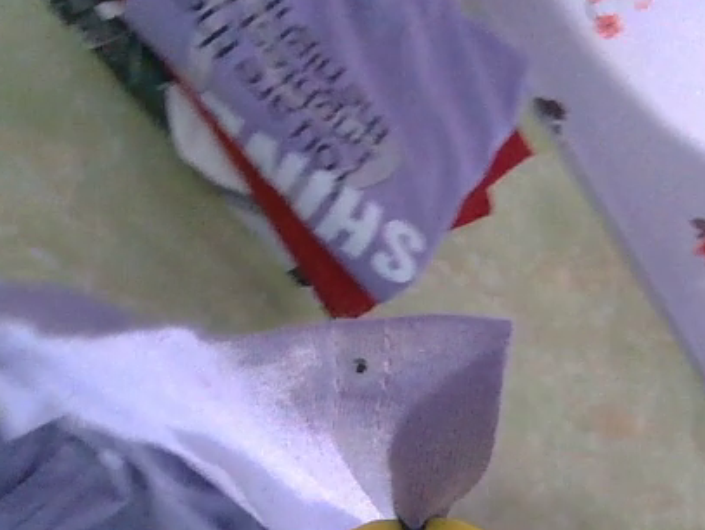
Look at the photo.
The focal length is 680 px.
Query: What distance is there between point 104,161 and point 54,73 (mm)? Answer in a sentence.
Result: The vector from point 104,161 to point 54,73 has a length of 49 millimetres.
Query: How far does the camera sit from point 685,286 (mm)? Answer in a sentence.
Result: In this image, the depth of point 685,286 is roughly 700 millimetres.
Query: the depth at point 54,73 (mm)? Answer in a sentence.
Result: From where the picture was taken, point 54,73 is about 363 millimetres away.
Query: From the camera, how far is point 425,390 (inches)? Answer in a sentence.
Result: Point 425,390 lies at roughly 4 inches from the camera.
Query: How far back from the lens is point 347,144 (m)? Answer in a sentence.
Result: From the lens, point 347,144 is about 0.36 metres away.
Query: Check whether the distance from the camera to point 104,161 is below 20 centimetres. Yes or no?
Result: No.
